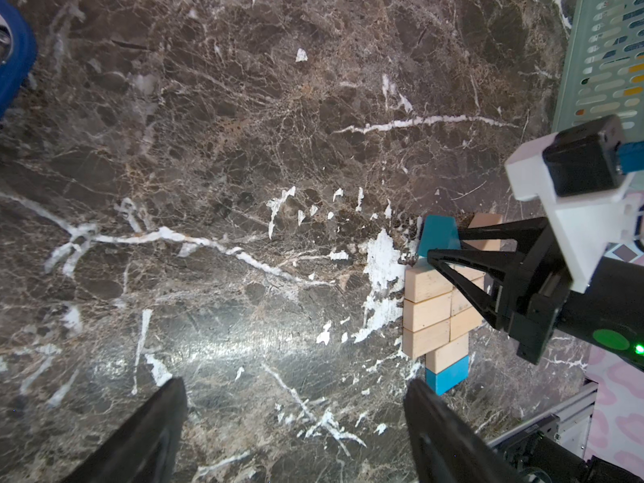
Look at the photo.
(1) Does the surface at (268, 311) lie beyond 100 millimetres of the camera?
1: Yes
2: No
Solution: 1
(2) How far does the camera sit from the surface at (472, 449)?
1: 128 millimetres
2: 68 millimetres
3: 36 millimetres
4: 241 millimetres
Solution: 2
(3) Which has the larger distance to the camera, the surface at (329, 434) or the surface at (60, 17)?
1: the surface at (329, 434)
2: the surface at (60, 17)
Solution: 1
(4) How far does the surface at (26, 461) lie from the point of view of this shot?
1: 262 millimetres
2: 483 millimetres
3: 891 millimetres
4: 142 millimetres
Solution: 4
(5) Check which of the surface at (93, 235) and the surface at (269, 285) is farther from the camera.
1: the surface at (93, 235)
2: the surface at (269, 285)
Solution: 2
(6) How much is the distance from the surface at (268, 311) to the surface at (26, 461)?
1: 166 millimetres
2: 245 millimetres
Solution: 1
